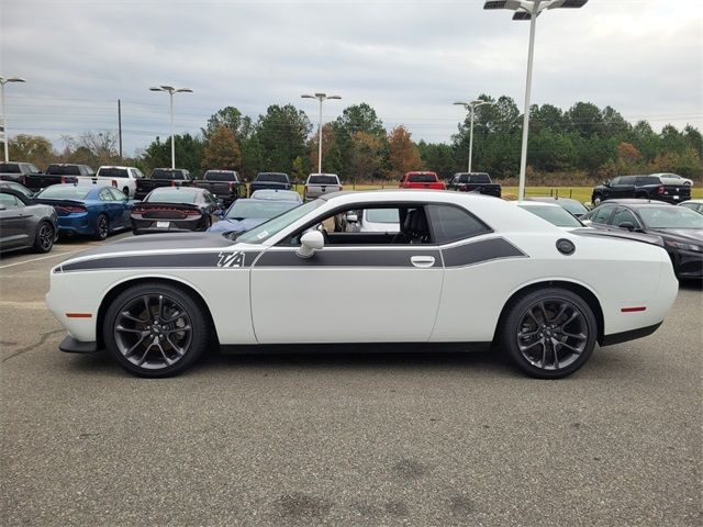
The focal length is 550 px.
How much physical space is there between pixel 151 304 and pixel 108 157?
62.1 m

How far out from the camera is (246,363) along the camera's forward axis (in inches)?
187

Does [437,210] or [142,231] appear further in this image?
[142,231]

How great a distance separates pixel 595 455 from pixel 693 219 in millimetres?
8711

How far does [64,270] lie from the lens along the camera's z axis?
4.34 meters

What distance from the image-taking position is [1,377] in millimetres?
4371

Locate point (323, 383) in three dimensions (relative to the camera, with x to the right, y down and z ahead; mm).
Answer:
(-220, 943, 4316)

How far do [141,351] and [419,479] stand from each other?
2523 mm

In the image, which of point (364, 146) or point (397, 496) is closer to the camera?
point (397, 496)

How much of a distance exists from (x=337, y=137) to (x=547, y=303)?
76006mm

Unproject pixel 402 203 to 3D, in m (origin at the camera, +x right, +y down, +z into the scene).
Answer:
(0.43, -0.50, 4.64)

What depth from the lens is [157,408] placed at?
12.4 ft

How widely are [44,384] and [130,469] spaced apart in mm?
1683

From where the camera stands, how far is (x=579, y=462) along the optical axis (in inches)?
125

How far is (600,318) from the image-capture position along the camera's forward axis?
460cm

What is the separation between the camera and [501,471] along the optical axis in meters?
3.05

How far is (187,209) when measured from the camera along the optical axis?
39.1ft

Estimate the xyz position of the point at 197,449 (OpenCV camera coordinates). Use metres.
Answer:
(-0.91, 1.09, 3.24)

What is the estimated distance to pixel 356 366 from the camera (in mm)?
4742

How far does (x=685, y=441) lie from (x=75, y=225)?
1337 cm

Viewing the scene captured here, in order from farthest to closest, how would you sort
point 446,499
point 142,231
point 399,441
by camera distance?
point 142,231 → point 399,441 → point 446,499

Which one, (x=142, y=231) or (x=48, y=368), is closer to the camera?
(x=48, y=368)

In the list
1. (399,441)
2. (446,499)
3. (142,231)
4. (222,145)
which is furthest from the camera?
(222,145)
